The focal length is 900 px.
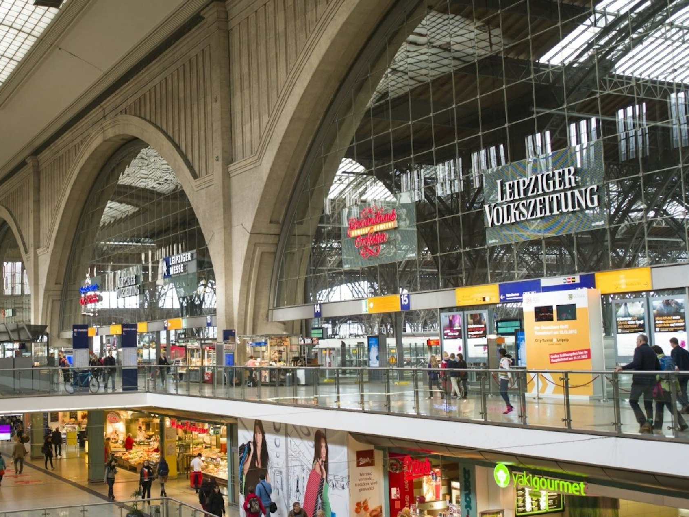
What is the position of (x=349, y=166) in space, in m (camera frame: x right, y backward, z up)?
(0.08, -26.00, 2.62)

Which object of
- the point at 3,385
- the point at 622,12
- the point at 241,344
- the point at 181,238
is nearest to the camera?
the point at 622,12

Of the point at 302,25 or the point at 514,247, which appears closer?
the point at 514,247

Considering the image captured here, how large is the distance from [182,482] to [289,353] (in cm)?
653

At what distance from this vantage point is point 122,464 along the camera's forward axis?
106ft

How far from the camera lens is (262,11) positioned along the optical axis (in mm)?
27757

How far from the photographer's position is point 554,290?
763 inches

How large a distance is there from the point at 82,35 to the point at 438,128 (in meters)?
17.0

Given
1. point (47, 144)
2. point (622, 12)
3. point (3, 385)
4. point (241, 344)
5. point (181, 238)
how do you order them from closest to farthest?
1. point (622, 12)
2. point (3, 385)
3. point (241, 344)
4. point (181, 238)
5. point (47, 144)

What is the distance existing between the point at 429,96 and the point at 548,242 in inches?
219

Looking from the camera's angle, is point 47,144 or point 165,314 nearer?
point 165,314

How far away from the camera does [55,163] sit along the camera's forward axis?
146 feet

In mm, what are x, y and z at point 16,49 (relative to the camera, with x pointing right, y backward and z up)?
(-13991, -36711, 8944)

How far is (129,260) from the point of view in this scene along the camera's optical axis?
38.9 metres

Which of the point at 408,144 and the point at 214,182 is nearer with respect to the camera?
the point at 408,144

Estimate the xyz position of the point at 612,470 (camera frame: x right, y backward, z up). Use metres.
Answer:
(3.54, -12.69, -2.85)

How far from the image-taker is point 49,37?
113 ft

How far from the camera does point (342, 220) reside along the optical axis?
26239 mm

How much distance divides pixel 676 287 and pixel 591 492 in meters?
4.87

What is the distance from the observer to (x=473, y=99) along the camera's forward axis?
22.2m

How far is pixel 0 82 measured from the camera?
1578 inches

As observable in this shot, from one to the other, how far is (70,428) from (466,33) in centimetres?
2503

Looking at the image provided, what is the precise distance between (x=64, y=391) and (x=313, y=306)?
25.3ft
